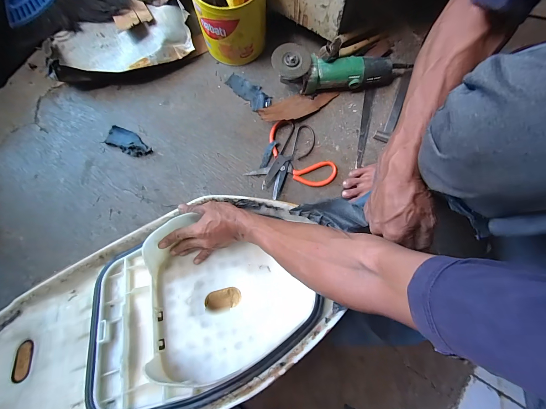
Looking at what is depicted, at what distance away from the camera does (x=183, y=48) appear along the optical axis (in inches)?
24.05

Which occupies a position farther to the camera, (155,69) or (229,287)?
(155,69)

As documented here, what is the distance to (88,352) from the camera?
0.444 m

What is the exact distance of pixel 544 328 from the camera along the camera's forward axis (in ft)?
0.485

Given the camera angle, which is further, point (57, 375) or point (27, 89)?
point (27, 89)

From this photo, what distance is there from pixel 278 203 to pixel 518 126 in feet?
1.204

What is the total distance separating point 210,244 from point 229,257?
7.8 centimetres

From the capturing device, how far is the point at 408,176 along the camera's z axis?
0.320 metres

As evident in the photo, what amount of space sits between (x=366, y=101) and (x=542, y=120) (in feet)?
1.657

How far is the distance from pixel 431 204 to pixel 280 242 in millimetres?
196

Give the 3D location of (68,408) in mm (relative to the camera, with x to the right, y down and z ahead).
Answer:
(-316, 316, 404)

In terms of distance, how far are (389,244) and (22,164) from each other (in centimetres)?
78.0

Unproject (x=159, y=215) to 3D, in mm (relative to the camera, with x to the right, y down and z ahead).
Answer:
(-247, 24, 572)

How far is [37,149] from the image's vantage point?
599mm

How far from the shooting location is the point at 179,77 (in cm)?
62.3

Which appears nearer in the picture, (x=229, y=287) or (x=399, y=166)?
(x=399, y=166)

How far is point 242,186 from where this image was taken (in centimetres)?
58.2

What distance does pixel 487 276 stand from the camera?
187 mm

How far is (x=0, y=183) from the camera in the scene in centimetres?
59.3

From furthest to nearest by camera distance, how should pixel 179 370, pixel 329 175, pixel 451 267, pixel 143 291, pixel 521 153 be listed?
pixel 329 175
pixel 143 291
pixel 179 370
pixel 451 267
pixel 521 153

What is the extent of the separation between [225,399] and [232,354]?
0.302ft

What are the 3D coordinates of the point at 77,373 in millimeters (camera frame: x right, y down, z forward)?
(-323, 280, 432)

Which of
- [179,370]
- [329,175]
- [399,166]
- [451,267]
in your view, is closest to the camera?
[451,267]
